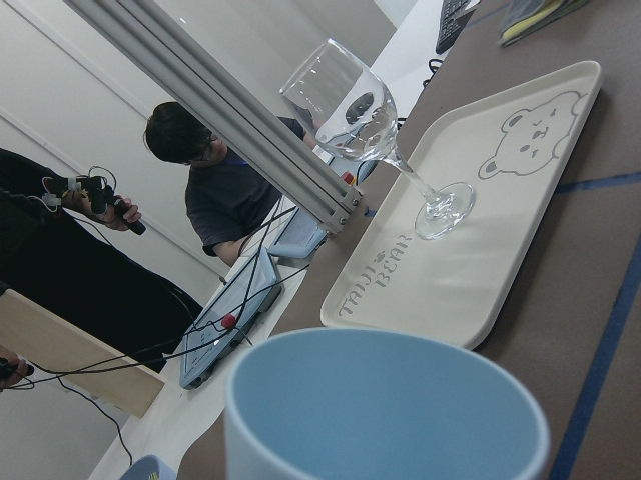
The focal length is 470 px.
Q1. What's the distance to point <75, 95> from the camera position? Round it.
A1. approximately 214 centimetres

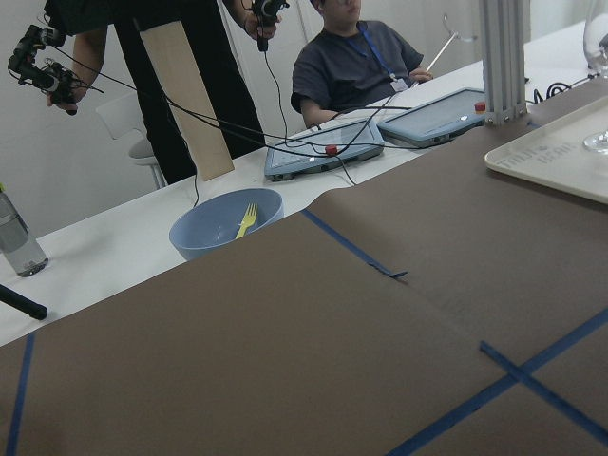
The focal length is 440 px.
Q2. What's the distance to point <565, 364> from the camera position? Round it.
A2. approximately 33 centimetres

